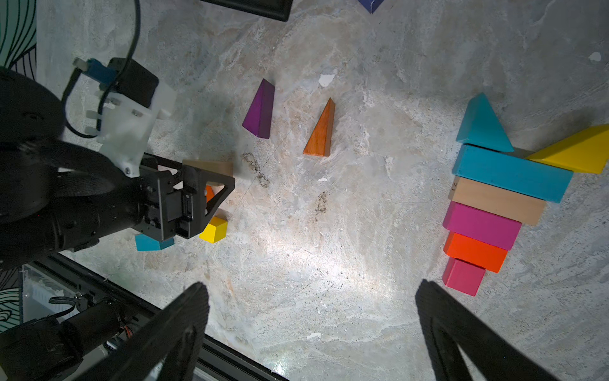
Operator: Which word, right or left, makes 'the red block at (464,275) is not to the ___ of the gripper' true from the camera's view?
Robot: left
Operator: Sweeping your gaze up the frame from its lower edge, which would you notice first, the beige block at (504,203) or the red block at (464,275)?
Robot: the red block
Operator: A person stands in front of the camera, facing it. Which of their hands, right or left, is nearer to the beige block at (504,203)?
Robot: left
